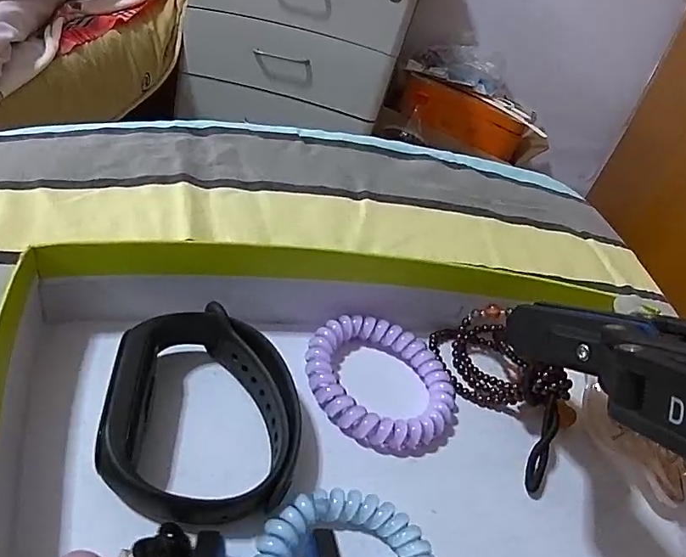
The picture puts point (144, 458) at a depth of 128 millimetres.
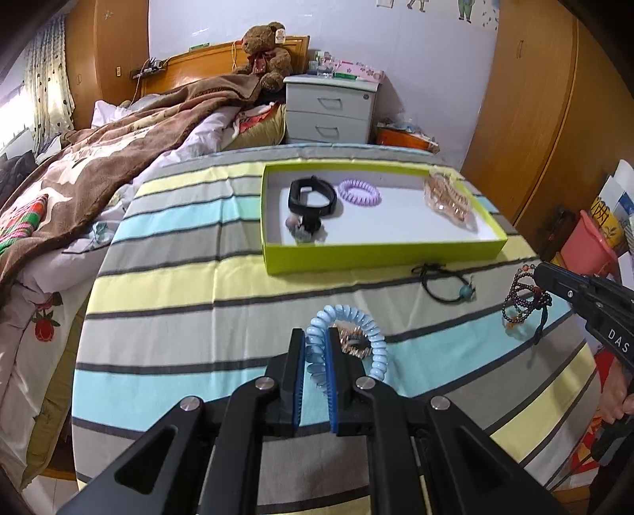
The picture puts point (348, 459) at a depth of 116 millimetres.
